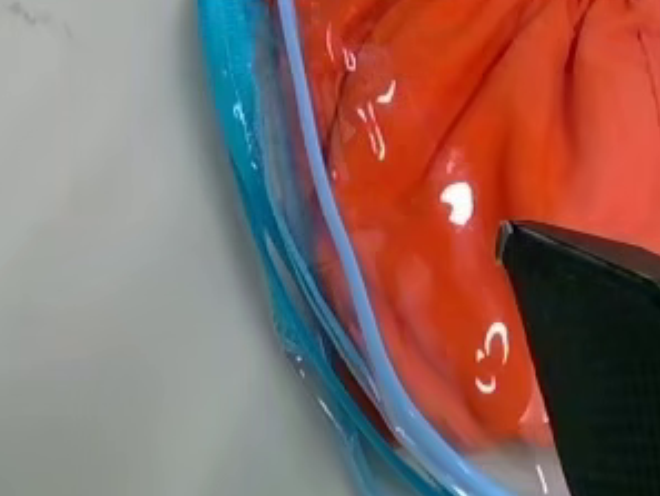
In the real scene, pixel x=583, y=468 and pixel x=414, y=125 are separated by 134 millimeters, point to point.
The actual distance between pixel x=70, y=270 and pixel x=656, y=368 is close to 155 millimeters.
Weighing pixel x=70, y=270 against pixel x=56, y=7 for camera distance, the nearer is pixel x=70, y=270.
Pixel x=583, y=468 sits 91 millimeters from the camera.
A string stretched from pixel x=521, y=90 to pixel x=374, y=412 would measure 86 millimeters.
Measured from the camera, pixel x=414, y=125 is 215 millimeters away.
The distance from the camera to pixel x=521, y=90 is 219 millimeters.
